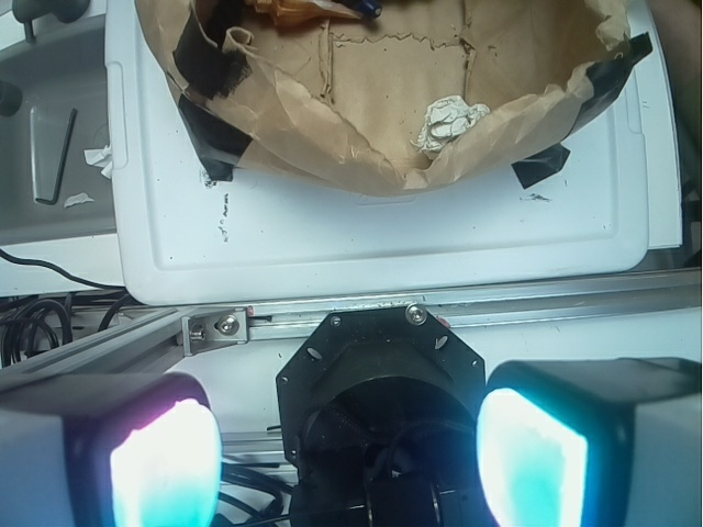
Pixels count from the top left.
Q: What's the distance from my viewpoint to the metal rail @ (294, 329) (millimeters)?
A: 264
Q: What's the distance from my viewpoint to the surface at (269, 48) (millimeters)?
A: 263
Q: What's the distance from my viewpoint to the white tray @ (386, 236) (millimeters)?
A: 264
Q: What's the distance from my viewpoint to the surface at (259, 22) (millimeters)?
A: 265
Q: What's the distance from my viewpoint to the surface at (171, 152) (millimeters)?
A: 279
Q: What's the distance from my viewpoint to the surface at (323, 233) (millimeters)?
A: 268
